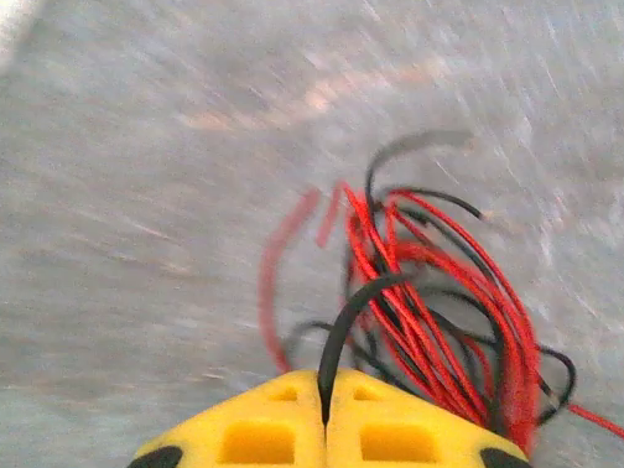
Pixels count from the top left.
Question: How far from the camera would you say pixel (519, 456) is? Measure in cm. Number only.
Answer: 6.2

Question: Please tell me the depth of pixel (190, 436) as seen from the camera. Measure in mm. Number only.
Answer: 69

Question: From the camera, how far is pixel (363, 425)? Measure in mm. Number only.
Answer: 71

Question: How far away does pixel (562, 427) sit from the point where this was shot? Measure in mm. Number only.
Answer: 226

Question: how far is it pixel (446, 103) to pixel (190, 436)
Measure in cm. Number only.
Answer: 25.3

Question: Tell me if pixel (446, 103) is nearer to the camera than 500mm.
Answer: yes

